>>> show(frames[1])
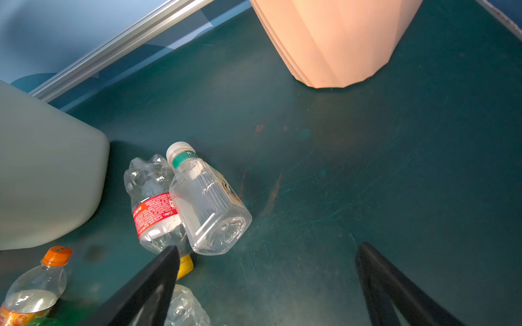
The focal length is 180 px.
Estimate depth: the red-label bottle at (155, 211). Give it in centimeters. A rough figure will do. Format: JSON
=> {"estimate_cm": 23}
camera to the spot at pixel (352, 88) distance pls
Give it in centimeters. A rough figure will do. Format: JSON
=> {"estimate_cm": 24}
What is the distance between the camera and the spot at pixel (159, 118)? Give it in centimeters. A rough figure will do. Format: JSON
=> {"estimate_cm": 38}
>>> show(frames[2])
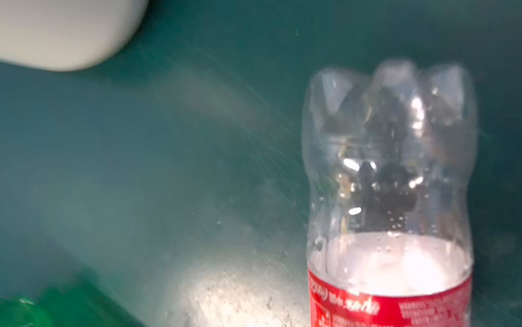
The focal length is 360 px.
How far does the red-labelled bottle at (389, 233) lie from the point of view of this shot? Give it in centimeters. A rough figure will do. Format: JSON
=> {"estimate_cm": 11}
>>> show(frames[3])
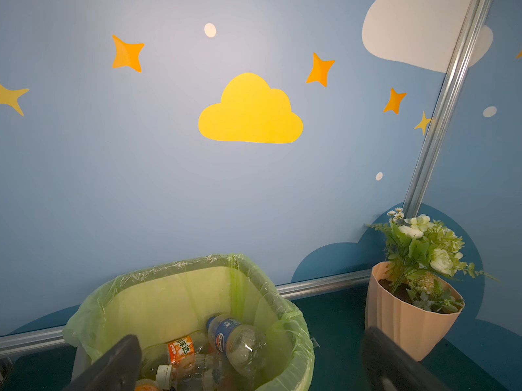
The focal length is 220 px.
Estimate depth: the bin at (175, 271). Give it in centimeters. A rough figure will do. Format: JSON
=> {"estimate_cm": 36}
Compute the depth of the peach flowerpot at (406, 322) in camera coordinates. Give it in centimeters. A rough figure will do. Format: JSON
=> {"estimate_cm": 52}
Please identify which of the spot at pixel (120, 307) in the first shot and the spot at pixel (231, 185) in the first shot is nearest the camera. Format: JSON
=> {"estimate": "spot at pixel (120, 307) in the first shot"}
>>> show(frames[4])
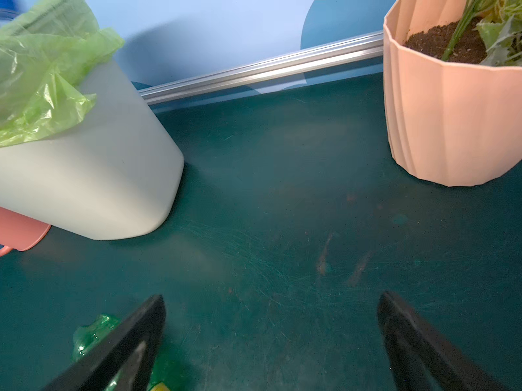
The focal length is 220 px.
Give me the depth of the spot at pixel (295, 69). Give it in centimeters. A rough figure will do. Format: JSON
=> {"estimate_cm": 43}
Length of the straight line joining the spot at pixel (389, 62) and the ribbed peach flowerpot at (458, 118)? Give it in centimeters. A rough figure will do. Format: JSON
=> {"estimate_cm": 9}
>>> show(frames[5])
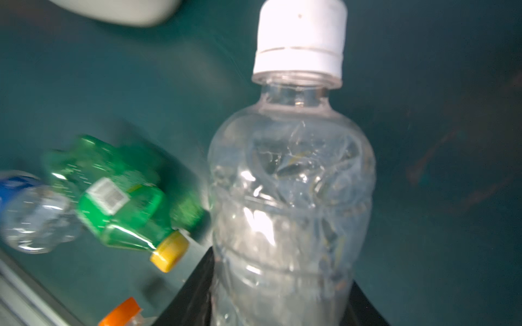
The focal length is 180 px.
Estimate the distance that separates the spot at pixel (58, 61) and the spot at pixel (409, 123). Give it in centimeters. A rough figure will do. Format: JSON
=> {"estimate_cm": 43}
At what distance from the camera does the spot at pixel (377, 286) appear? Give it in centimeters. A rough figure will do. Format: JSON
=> {"estimate_cm": 17}
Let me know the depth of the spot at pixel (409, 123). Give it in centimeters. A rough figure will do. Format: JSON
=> {"estimate_cm": 17}
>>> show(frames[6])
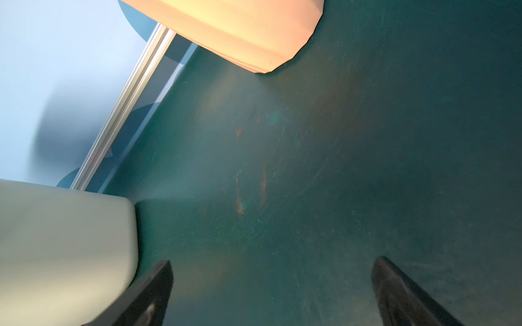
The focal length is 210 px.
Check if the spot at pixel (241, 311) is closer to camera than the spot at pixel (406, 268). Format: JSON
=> {"estimate": false}
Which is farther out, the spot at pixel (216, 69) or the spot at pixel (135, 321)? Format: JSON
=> {"estimate": "spot at pixel (216, 69)"}
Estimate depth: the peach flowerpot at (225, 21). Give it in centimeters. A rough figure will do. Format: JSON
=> {"estimate_cm": 20}
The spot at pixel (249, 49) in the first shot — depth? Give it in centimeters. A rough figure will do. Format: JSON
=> {"estimate_cm": 35}
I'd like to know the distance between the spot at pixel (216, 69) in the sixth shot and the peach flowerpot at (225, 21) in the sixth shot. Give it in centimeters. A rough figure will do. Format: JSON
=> {"estimate_cm": 21}
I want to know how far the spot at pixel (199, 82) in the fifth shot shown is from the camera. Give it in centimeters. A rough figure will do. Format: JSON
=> {"estimate_cm": 21}
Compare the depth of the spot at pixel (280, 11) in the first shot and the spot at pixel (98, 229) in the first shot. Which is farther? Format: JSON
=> {"estimate": "spot at pixel (98, 229) in the first shot"}
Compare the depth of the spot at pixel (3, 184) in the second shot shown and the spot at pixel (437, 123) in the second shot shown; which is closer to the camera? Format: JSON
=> {"estimate": "spot at pixel (437, 123) in the second shot shown"}
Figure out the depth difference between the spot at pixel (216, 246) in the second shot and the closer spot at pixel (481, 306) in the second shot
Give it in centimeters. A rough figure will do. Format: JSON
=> {"estimate_cm": 7}
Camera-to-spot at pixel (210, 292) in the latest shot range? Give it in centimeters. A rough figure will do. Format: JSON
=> {"estimate_cm": 29}
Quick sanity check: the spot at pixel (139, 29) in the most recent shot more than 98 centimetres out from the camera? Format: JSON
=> {"estimate": false}
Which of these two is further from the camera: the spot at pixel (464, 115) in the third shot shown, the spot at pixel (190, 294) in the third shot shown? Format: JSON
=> {"estimate": "spot at pixel (464, 115) in the third shot shown"}
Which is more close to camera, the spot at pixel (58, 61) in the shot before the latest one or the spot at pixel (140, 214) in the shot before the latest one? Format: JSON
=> {"estimate": "spot at pixel (140, 214) in the shot before the latest one"}
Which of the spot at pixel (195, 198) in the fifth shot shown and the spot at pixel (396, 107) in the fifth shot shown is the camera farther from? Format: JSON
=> {"estimate": "spot at pixel (195, 198) in the fifth shot shown"}
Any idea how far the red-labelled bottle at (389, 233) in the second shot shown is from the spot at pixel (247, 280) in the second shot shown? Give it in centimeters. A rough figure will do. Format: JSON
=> {"estimate_cm": 11}
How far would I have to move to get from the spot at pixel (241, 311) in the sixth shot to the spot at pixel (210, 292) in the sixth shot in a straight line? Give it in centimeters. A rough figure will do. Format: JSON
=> {"estimate_cm": 6}
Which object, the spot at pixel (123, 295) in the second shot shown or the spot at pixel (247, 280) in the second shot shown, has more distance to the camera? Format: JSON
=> {"estimate": "spot at pixel (123, 295) in the second shot shown"}
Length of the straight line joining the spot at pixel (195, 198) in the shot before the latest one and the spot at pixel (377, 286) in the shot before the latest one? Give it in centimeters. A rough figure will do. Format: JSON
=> {"estimate_cm": 20}
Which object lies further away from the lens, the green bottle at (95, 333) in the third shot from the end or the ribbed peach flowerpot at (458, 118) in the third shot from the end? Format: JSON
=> {"estimate": "green bottle"}
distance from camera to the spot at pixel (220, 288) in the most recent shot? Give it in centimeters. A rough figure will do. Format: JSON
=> {"estimate_cm": 28}
